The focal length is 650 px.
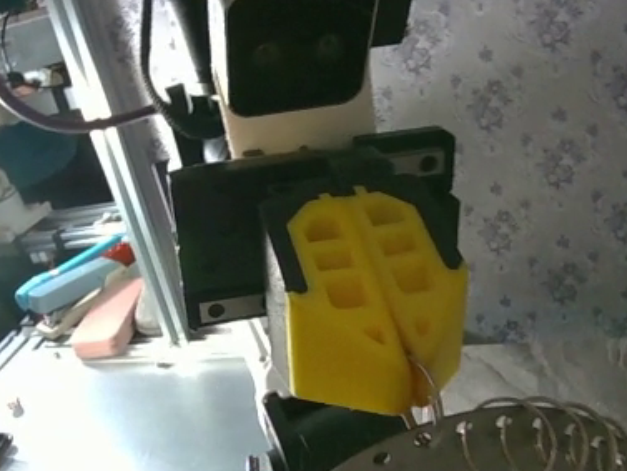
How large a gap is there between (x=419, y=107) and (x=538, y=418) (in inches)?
19.94

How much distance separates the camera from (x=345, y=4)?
0.577 ft

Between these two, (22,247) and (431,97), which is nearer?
(431,97)

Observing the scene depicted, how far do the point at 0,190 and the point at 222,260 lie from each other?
3.780 feet

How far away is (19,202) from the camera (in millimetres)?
1252

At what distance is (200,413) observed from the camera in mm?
647

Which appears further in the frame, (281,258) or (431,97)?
(431,97)

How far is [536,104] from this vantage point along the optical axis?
24.38 inches

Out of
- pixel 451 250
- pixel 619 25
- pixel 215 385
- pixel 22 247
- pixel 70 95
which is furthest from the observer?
pixel 22 247

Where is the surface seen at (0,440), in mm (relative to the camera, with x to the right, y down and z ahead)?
(-331, 217, 647)

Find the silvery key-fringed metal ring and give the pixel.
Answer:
(409, 460)

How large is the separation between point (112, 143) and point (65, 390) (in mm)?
295

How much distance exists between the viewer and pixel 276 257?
0.582 ft

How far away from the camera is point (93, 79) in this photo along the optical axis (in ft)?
2.124

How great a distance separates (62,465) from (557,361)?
1.599ft

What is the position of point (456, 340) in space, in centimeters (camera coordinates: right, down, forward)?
(3.8, 2.8, 17.6)

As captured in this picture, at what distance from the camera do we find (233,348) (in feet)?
2.454

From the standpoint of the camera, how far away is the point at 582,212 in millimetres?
654
